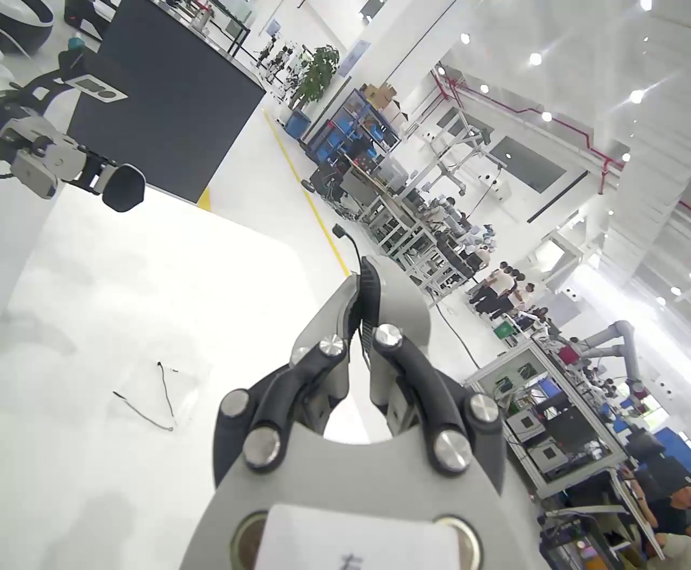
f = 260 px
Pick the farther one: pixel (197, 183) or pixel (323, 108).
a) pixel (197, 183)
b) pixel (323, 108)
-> b
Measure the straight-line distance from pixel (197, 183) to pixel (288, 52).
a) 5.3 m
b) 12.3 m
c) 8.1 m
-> a
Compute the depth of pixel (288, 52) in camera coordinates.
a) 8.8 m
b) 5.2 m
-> b
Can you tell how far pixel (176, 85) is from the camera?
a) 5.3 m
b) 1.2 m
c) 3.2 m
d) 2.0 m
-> b
